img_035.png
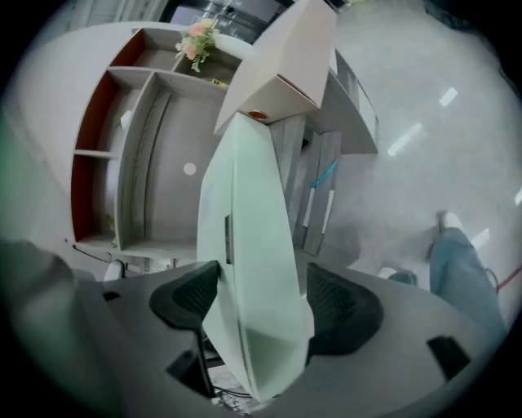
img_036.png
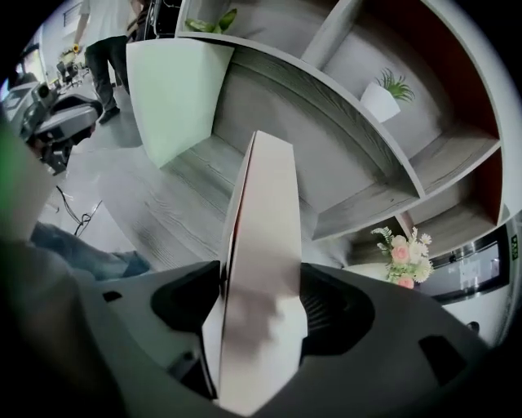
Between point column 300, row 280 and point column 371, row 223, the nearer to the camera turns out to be point column 300, row 280.
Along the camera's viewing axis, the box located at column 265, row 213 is 9.4 centimeters out.
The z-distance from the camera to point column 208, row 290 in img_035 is 7.4 centimeters.
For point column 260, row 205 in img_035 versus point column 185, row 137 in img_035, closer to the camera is point column 260, row 205 in img_035.
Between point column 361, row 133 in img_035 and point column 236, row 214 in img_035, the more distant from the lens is point column 361, row 133 in img_035.
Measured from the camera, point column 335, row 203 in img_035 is 74.0 centimeters away.
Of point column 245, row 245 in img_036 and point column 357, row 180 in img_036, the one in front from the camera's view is point column 245, row 245 in img_036.
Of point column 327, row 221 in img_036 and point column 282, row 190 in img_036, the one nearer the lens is point column 282, row 190 in img_036.
